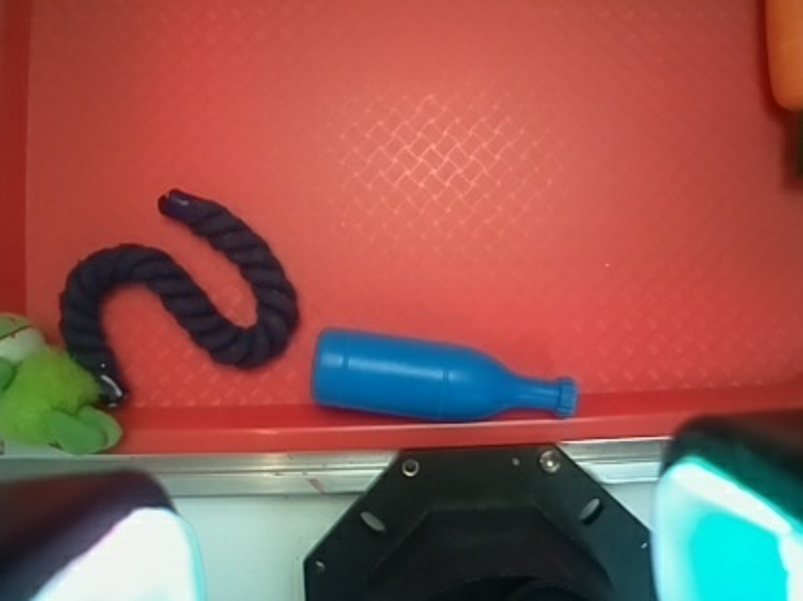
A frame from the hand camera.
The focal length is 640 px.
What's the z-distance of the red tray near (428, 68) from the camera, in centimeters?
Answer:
Approximately 27.3 cm.
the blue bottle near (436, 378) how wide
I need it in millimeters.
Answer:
Maybe 29 mm.
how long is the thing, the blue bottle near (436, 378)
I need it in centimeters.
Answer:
10.3 cm or so.
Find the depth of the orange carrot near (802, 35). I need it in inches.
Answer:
About 10.3 in from the camera.
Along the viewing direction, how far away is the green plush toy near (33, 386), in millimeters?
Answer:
227 mm, roughly.
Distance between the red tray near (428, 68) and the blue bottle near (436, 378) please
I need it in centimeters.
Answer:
About 13.3 cm, straight-line.
